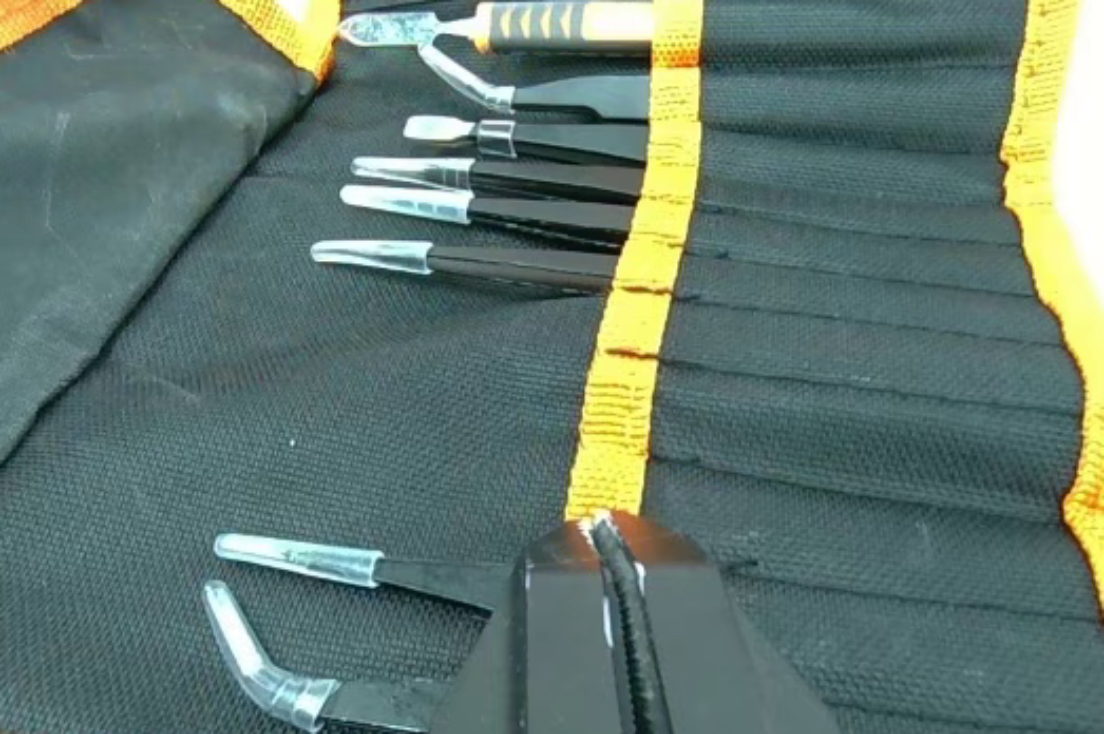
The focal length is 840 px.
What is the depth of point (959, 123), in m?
0.165
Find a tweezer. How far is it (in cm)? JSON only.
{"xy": [608, 98], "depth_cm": 17.9}
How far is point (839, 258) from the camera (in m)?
0.145
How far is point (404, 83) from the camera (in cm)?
19.3
